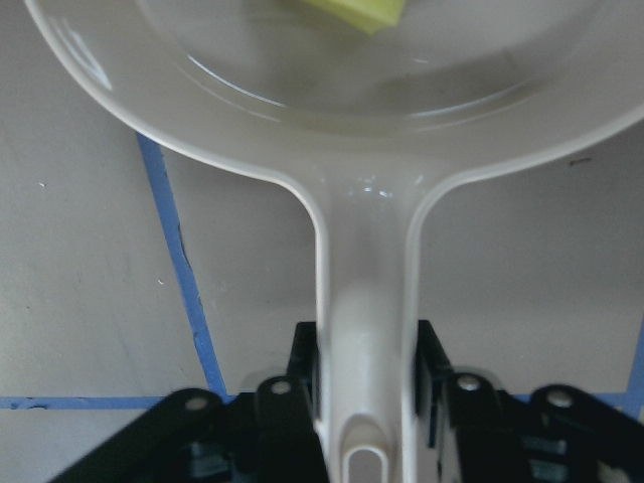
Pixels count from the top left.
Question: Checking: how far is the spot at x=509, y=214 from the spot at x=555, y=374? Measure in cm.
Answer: About 10.1 cm.

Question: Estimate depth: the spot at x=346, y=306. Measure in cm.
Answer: The camera is 15.2 cm from the spot at x=346, y=306.

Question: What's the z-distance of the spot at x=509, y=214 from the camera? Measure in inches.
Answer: I'd estimate 8.8 in.

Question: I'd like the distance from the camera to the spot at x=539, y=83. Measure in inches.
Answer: It's about 6.9 in away.

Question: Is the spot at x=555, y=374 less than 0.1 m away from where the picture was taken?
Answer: no

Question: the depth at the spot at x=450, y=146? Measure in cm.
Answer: 16.2 cm.

